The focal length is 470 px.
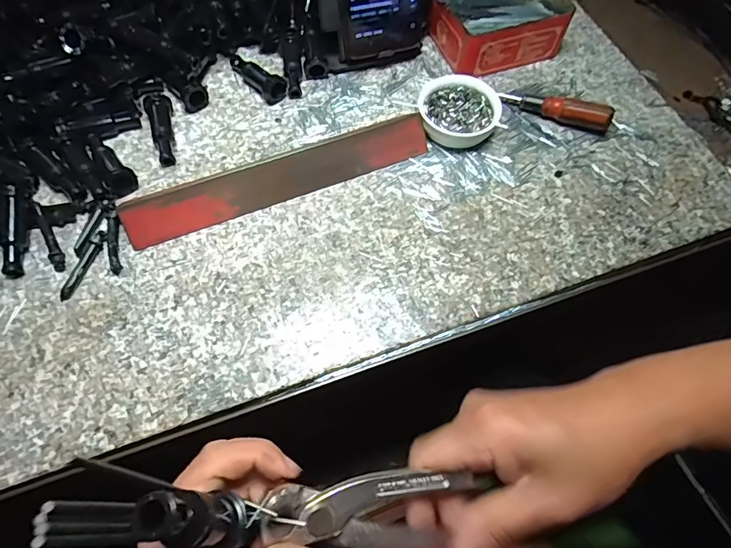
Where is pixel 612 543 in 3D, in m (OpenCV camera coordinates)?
(0.132, 0.144, 0.249)

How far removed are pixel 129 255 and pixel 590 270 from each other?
0.366 metres

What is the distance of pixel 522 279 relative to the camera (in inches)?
14.51

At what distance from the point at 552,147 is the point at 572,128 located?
0.031 metres

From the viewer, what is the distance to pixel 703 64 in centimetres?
52.6

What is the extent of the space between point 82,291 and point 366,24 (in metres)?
0.340

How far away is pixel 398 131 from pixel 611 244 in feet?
0.674

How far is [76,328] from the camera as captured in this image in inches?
13.29

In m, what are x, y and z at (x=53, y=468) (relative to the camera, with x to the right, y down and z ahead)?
(-0.198, 0.124, 0.297)

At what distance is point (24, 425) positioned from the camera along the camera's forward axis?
1.006ft

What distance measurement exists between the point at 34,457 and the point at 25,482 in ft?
0.047

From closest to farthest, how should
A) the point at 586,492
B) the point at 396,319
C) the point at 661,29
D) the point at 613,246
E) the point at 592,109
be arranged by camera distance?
the point at 586,492
the point at 396,319
the point at 613,246
the point at 592,109
the point at 661,29

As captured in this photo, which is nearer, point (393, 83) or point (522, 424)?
point (522, 424)

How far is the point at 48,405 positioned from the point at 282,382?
15.6cm

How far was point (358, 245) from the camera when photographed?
378mm

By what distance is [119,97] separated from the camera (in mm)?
415

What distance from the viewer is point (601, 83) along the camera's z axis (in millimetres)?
480

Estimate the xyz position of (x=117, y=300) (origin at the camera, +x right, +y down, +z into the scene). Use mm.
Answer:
(-186, 20, 349)

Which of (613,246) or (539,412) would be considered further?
(613,246)

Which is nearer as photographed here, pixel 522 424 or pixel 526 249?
pixel 522 424

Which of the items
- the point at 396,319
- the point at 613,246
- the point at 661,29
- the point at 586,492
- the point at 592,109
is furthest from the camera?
the point at 661,29

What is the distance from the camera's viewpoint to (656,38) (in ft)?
1.798

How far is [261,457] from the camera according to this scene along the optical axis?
0.209 meters
